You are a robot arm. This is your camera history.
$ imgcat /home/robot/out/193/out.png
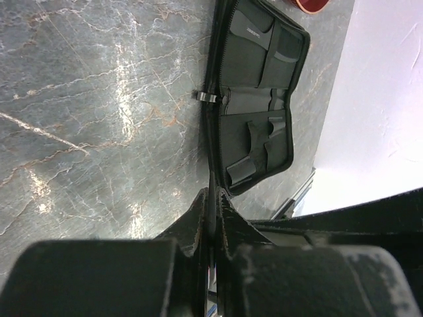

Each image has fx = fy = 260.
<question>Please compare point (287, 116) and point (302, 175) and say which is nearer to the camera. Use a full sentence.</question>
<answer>Between point (287, 116) and point (302, 175), the one closer to the camera is point (287, 116).</answer>
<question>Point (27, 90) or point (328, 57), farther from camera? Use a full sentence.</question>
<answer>Between point (27, 90) and point (328, 57), the greater distance from the camera belongs to point (328, 57).</answer>
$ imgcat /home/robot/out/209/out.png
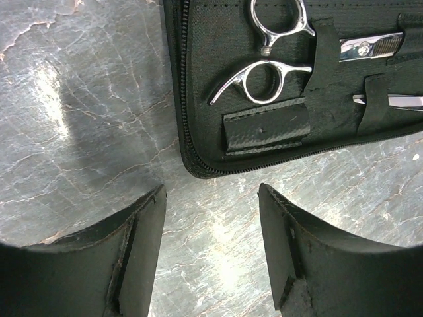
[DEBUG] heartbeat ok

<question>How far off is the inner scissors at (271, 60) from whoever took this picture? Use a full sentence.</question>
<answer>The camera's distance to the inner scissors at (271, 60) comes out to 13.2 cm.</answer>
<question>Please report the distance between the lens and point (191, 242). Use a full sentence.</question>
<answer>The estimated depth of point (191, 242) from the camera is 17.5 cm.</answer>
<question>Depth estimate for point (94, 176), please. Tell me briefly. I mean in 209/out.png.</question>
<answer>The distance between the lens and point (94, 176) is 13.5 cm.</answer>
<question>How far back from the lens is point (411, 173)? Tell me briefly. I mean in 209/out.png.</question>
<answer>The camera sees point (411, 173) at a depth of 23.8 cm.</answer>
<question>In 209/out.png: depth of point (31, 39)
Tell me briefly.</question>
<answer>The range from the camera to point (31, 39) is 10.5 cm.</answer>
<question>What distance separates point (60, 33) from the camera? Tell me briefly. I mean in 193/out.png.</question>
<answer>Point (60, 33) lies at roughly 13.6 cm from the camera.</answer>
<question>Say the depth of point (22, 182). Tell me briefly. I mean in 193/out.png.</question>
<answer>The distance between the lens and point (22, 182) is 14.3 cm.</answer>
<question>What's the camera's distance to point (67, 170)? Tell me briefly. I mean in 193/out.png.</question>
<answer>The photo places point (67, 170) at a depth of 16.2 cm.</answer>
